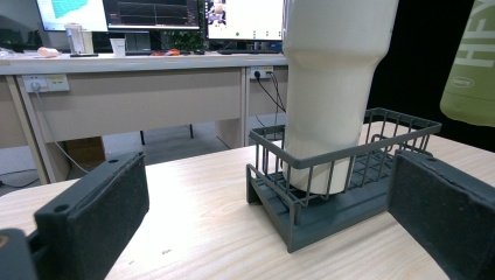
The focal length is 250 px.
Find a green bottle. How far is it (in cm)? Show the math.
Pixel: (473, 70)
Opposite edges: (467, 21), (467, 123)
Size in the image = 123 - 21 = 102 px
Real size: about 9.7 cm
Distance from the camera = focal length * real size / size in the image = 250 * 9.7 / 102 = 23.8 cm
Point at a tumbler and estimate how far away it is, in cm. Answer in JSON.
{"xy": [333, 88], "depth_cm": 22.4}
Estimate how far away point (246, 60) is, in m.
1.611
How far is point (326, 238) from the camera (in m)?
0.275
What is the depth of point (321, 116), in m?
0.237
